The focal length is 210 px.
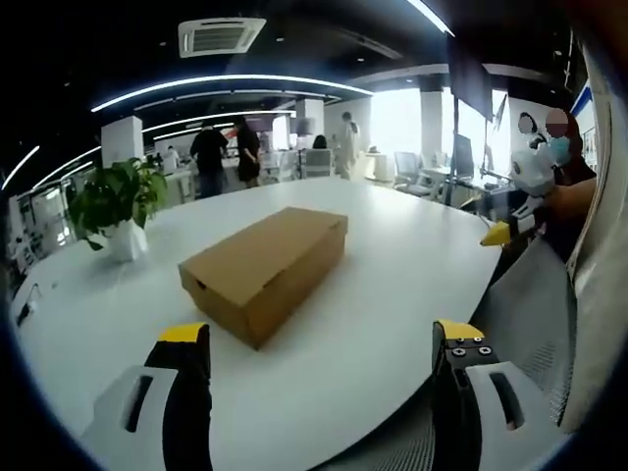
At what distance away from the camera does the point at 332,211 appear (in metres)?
0.739

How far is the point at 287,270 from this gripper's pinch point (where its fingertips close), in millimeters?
151

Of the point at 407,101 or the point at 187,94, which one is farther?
the point at 407,101

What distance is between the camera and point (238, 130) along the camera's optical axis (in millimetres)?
2459

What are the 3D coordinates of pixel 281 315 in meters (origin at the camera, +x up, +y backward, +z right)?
(-0.116, -0.277, -0.058)

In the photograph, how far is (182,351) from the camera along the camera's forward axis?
0.064m

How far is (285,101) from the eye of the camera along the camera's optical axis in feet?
18.541

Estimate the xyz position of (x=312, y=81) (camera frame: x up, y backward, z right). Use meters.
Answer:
(3.684, -4.043, -0.221)

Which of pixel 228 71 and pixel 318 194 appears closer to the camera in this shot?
pixel 318 194

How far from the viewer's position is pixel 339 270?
16.28 inches

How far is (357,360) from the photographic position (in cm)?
22.6

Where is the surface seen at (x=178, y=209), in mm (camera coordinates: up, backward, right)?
(124, -868, -730)

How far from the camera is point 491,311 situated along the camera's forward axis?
0.259m

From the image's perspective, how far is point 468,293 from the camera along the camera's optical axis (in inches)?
12.27

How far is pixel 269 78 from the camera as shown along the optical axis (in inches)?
138.86

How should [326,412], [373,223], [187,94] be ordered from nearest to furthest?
1. [326,412]
2. [373,223]
3. [187,94]

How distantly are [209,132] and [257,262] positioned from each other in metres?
2.839

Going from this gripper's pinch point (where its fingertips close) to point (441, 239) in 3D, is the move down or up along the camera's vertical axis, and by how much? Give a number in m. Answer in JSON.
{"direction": "up", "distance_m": 0.034}

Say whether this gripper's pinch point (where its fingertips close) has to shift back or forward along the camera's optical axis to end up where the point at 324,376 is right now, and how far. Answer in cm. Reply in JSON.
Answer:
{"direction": "forward", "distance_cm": 8.2}

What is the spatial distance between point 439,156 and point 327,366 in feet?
14.426

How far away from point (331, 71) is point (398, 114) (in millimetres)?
2084

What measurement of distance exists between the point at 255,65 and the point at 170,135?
349.4 centimetres

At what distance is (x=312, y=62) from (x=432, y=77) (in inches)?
105.08

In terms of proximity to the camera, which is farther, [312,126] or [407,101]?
[407,101]

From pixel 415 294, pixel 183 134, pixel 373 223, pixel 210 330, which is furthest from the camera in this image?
pixel 183 134

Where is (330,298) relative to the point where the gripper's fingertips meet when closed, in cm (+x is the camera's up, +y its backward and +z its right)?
(-5.9, -21.4, 1.7)

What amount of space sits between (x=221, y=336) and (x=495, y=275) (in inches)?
23.04
